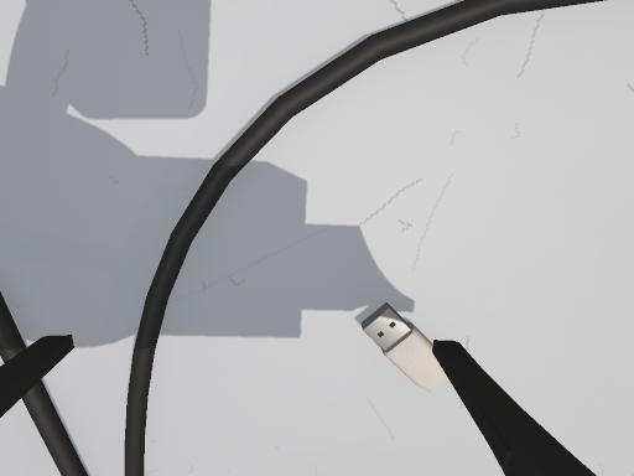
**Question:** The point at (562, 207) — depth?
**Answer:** ~11.4 cm

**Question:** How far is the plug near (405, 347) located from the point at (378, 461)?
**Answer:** ~6.1 cm

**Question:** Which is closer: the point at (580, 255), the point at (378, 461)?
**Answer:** The point at (580, 255)

